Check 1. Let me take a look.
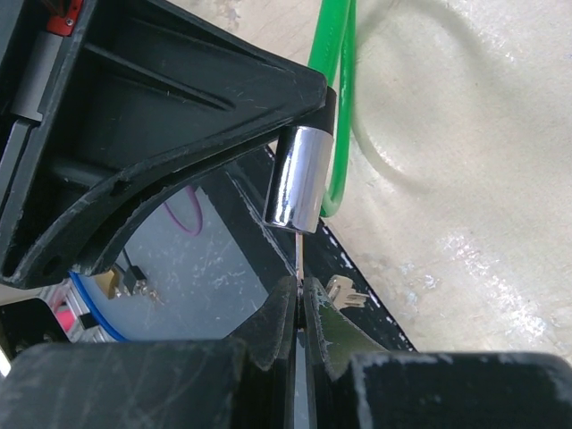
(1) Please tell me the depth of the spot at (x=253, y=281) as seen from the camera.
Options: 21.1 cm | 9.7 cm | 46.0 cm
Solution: 46.0 cm
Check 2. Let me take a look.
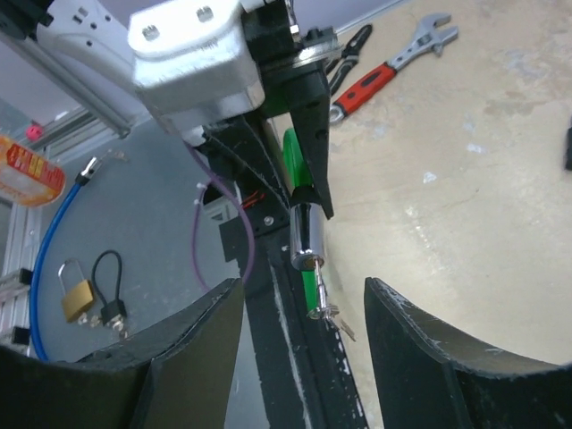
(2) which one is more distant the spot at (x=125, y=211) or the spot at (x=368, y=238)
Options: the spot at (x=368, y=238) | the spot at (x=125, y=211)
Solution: the spot at (x=125, y=211)
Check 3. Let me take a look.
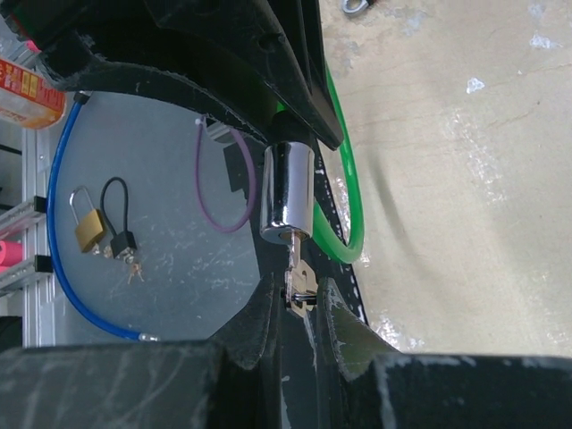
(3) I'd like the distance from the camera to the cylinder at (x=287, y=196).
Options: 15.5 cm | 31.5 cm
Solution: 15.5 cm
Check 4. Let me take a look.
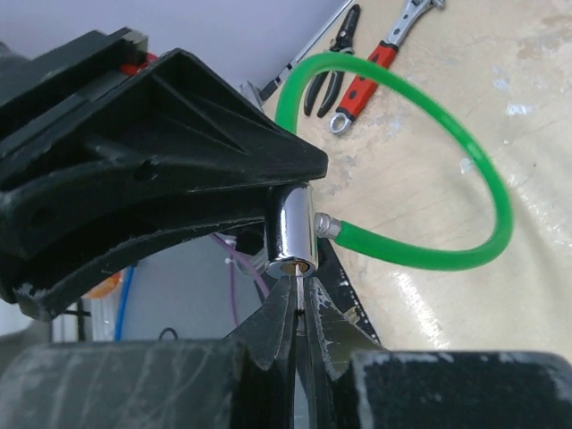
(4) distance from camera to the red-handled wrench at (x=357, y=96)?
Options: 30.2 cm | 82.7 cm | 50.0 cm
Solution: 50.0 cm
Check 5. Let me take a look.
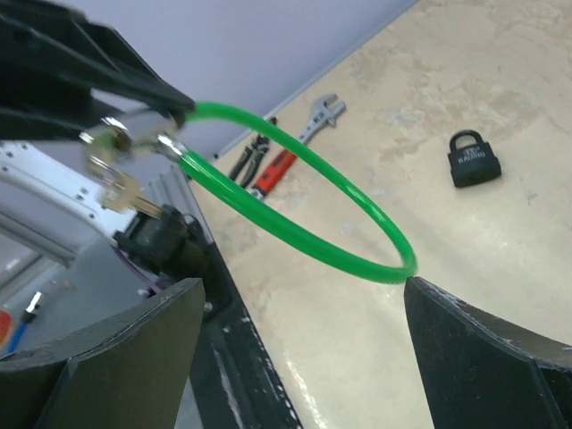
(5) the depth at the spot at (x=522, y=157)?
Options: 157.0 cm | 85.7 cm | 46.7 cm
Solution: 46.7 cm
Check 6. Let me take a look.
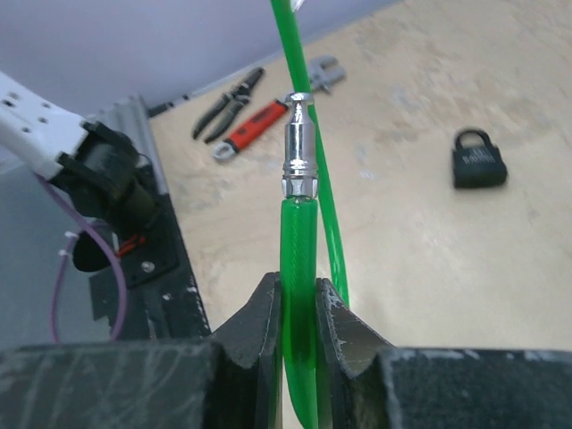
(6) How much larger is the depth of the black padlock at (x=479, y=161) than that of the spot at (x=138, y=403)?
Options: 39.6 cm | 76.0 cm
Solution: 39.6 cm
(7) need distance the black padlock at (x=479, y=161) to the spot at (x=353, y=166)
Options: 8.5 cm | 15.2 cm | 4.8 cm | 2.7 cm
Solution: 15.2 cm
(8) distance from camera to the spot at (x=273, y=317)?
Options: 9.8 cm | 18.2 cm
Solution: 9.8 cm
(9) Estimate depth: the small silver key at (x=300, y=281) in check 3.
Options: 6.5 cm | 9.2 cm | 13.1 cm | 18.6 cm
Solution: 13.1 cm
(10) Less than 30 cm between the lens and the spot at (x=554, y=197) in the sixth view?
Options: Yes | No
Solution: No
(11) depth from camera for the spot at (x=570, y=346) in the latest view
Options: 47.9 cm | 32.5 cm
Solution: 32.5 cm
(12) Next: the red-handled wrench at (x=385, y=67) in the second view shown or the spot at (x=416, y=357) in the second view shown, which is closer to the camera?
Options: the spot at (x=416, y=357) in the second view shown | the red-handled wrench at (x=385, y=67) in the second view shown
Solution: the spot at (x=416, y=357) in the second view shown
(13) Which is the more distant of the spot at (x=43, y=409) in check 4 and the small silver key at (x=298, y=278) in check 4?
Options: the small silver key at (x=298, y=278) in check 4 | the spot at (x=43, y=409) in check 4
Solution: the small silver key at (x=298, y=278) in check 4
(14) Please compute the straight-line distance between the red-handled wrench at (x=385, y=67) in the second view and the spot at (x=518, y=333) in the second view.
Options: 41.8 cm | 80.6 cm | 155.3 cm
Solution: 41.8 cm
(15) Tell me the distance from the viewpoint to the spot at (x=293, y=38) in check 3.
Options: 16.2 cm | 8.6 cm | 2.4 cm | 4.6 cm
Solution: 16.2 cm
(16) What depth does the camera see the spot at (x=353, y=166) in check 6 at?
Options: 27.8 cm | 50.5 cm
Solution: 50.5 cm
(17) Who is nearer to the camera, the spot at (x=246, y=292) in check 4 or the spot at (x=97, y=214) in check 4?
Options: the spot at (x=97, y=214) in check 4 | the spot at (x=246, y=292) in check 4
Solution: the spot at (x=97, y=214) in check 4
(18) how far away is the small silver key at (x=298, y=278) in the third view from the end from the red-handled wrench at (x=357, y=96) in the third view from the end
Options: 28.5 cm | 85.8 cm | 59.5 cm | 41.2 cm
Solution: 41.2 cm
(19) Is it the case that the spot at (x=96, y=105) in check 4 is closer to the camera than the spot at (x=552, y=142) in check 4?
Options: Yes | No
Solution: Yes
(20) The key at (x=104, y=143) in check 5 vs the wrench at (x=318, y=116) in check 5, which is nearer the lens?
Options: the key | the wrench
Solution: the key
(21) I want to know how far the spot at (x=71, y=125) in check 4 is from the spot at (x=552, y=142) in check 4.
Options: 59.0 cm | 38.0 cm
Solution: 38.0 cm
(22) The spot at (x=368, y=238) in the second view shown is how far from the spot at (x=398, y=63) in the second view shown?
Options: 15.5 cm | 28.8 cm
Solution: 28.8 cm
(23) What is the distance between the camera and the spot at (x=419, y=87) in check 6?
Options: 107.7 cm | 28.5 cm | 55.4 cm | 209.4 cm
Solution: 55.4 cm
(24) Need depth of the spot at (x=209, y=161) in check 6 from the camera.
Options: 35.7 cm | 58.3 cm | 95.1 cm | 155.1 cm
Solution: 58.3 cm
